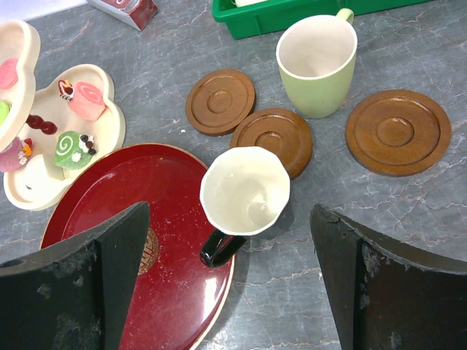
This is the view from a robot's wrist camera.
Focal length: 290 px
When the swirl cakes @ 70,150 and the pale green mug @ 316,62 are compared, the object closer to the robot's fingertips is the pale green mug.
Which way the swirl cakes @ 70,150 moves to reach the black mug @ 244,191, left or right in the image: right.
the swirl cakes @ 70,150 is the destination; in depth from the camera, the black mug @ 244,191 goes farther
the on-screen vertical direction for getting the black mug @ 244,191 to the pale green mug @ 316,62 is up
